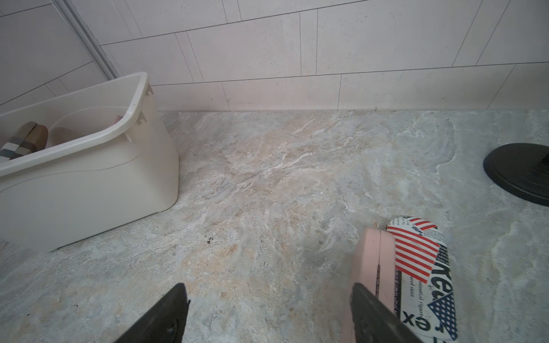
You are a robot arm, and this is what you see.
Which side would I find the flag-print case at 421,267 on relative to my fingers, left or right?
right
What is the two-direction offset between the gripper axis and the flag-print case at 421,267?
right 17.2 cm, down 8.6 cm
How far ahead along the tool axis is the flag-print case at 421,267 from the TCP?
9.1 cm
